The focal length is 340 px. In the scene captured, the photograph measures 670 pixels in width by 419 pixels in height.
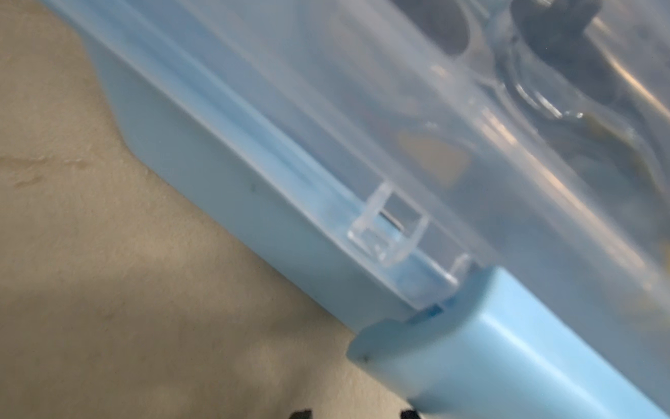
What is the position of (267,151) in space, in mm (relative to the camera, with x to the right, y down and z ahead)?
(-11, -9, 57)

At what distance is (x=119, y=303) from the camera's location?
0.111 m

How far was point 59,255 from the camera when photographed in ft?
0.364

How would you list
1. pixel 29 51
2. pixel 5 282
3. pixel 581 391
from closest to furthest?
pixel 581 391 < pixel 5 282 < pixel 29 51

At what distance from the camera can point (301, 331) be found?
0.126 meters

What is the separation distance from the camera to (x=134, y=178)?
126 mm

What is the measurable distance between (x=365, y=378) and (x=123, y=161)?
114 millimetres

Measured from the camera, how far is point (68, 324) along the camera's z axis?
0.105 m

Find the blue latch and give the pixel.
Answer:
(519, 390)

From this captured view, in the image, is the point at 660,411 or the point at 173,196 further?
the point at 173,196

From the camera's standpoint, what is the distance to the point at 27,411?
0.095m

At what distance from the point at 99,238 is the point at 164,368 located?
45 millimetres

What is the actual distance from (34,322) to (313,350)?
0.275 ft

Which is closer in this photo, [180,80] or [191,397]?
[180,80]

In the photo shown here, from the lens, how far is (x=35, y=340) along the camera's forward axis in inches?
4.00

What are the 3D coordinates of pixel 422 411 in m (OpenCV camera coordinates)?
(0.019, 0.040, 0.069)

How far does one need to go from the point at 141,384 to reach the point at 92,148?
7.6 cm

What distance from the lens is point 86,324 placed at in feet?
0.350
